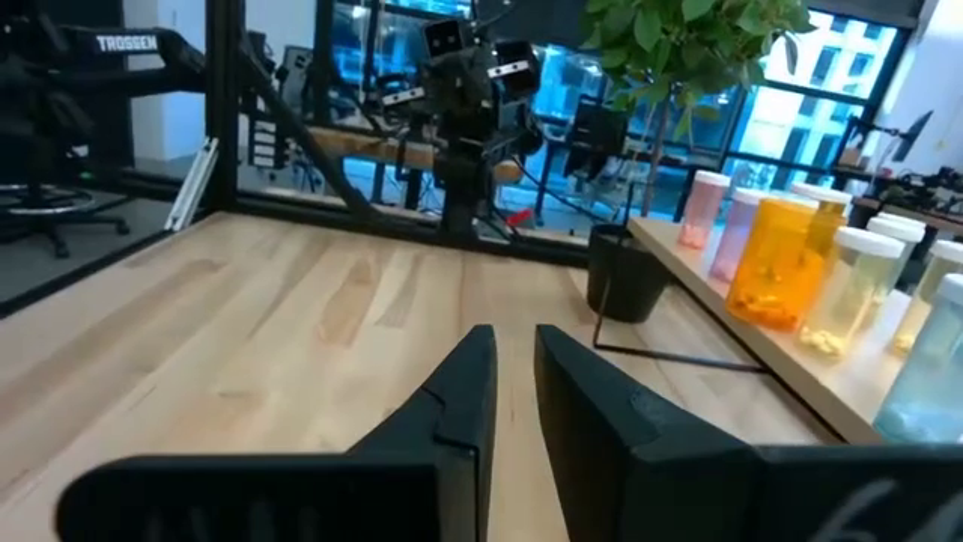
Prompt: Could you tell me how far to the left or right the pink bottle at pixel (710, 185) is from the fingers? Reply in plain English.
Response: I'd say 18 centimeters right.

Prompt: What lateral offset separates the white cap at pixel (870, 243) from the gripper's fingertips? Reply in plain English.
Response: About 17 centimeters right, I think.

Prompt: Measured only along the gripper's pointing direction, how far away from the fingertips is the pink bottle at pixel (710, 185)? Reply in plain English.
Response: The pink bottle at pixel (710, 185): 30 centimeters.

